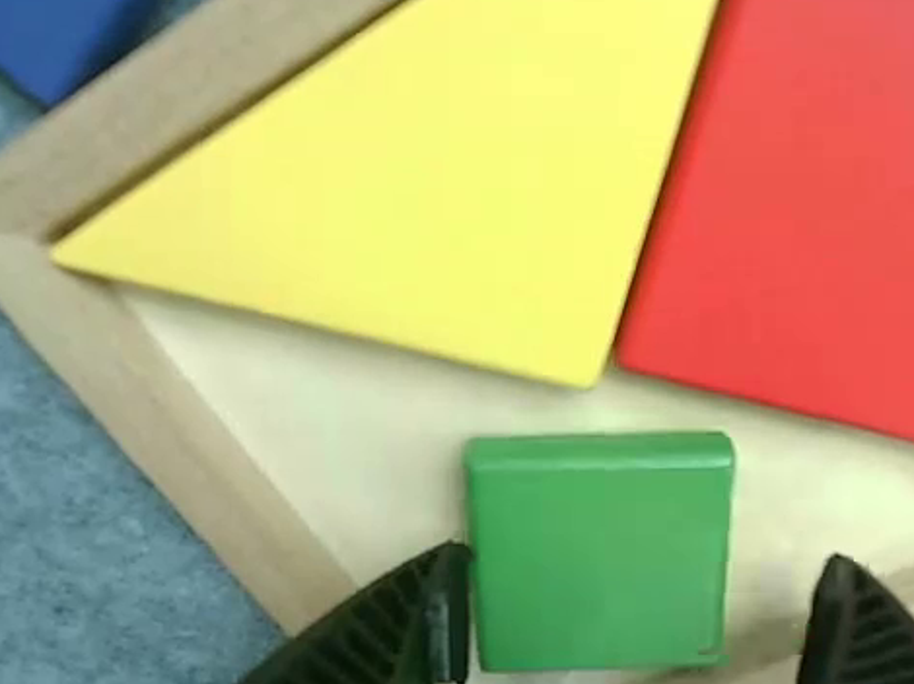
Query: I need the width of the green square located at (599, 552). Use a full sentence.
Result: The physical width of the green square located at (599, 552) comes out to 1.3 inches.
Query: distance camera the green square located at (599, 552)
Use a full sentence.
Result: The camera's distance to the green square located at (599, 552) comes out to 4.6 inches.
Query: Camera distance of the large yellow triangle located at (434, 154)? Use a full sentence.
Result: The camera sees the large yellow triangle located at (434, 154) at a depth of 3.9 inches.
